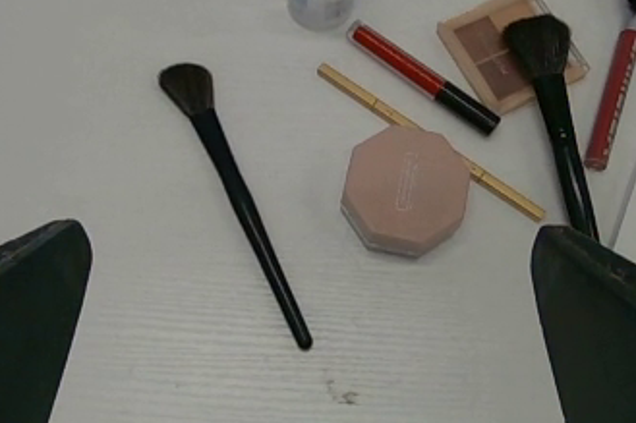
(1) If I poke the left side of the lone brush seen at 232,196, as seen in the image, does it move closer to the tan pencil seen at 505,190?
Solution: yes
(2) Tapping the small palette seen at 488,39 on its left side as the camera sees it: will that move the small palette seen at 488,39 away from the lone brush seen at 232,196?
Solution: yes
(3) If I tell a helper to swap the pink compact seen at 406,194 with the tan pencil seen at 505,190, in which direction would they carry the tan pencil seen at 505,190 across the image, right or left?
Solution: left
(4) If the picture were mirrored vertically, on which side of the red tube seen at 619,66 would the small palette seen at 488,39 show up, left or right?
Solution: left
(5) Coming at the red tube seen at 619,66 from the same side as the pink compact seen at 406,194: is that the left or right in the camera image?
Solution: left
